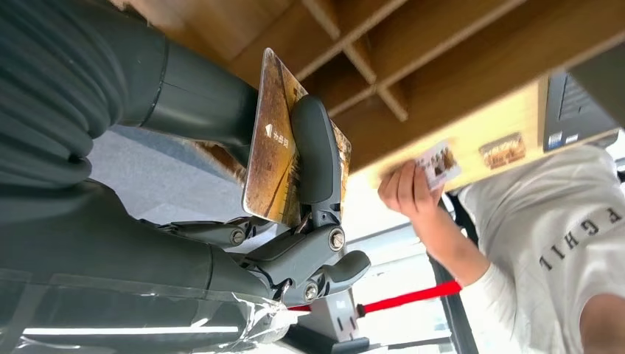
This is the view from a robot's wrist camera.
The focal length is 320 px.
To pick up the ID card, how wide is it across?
I'd put it at 4.6 cm.
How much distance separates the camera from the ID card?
Roughly 45.2 cm.
